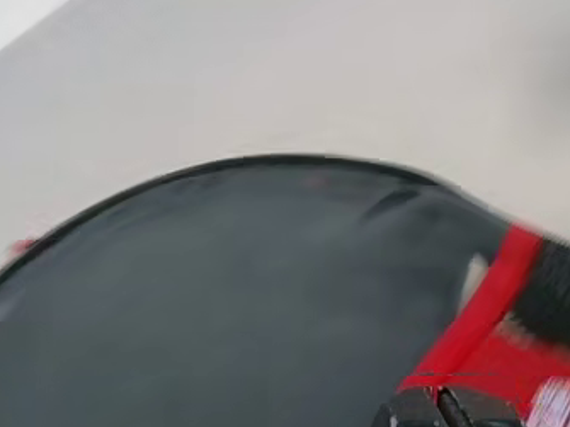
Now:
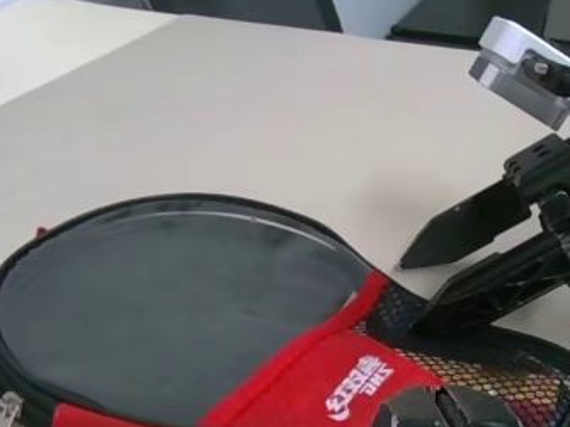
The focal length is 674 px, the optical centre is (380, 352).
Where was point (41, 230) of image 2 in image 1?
[25, 245]
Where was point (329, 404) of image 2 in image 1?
out of view
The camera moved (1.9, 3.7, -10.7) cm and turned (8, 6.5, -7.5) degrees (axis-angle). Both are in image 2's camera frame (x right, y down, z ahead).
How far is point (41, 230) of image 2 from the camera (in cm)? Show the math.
Match in image 1: (25, 245)
Lens distortion: small
Corrected for the turn = (25, 245) rotated by (-8, -6.5, 7.5) degrees = (-59, 283)
Parallax in x = -59 - 41 = -100 px
Pixels from centre = -59 - 380 = -439 px
Depth = (focal length * move right - pixels from centre * move ahead) / parallax = (674 * 1.9 - (-439) * (-10.7)) / (-100) = (1280.6 - 4697.3) / (-100) = -3416.7 / (-100) = 34.2 cm
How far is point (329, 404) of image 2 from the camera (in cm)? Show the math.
Match in image 1: out of view, so can't triangulate
Depth by eye ~ 25.9 cm
